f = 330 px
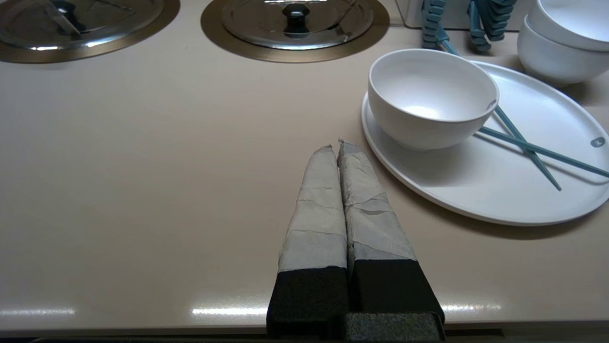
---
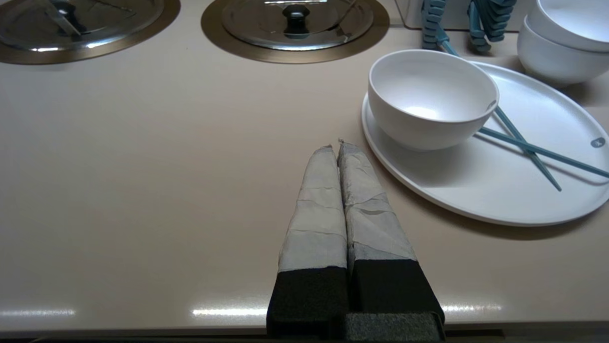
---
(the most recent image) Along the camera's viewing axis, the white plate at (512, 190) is 29.0 cm out.
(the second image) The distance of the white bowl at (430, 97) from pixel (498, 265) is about 17.5 cm.
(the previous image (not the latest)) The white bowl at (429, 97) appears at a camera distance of 33.8 cm.
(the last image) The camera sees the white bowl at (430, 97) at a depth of 33.7 cm.
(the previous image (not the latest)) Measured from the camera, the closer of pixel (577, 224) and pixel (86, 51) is pixel (577, 224).
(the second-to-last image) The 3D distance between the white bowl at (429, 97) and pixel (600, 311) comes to 22.2 cm.
